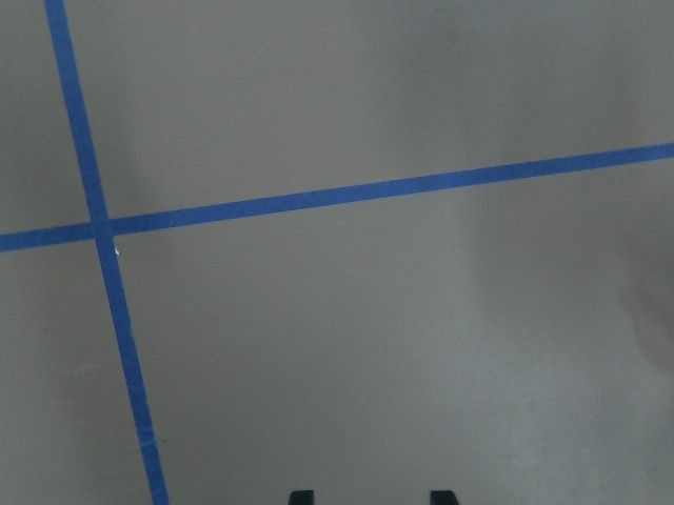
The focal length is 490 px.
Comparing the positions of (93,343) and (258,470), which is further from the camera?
(258,470)

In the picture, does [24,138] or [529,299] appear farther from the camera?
[529,299]

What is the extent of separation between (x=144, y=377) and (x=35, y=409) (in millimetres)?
68

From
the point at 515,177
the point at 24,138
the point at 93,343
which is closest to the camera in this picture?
the point at 24,138

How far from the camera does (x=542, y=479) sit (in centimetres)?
35.5

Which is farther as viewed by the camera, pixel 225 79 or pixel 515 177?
pixel 515 177

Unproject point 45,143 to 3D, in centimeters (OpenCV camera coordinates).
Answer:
(-16.5, -6.3, 27.7)

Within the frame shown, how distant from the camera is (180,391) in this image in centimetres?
30.8

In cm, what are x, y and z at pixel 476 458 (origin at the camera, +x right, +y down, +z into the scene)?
(9.8, 14.4, 34.5)

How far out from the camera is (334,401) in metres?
0.324

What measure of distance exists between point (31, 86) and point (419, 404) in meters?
0.306

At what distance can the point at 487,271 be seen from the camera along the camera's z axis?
32.6 centimetres

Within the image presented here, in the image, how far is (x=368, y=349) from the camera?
322 mm

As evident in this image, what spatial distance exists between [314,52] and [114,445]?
0.895ft

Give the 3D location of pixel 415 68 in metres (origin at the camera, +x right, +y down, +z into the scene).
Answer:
(0.048, -0.114, 0.300)

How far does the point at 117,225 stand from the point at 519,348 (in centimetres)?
27.3

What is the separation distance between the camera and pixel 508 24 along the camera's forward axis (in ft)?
0.999

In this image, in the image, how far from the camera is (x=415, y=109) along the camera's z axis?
304 mm

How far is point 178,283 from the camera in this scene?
299 mm

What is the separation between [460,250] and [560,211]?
74mm

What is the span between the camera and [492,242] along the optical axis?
1.061 feet

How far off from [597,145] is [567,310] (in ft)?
0.371

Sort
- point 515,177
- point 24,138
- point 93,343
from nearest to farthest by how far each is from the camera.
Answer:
point 24,138 → point 93,343 → point 515,177
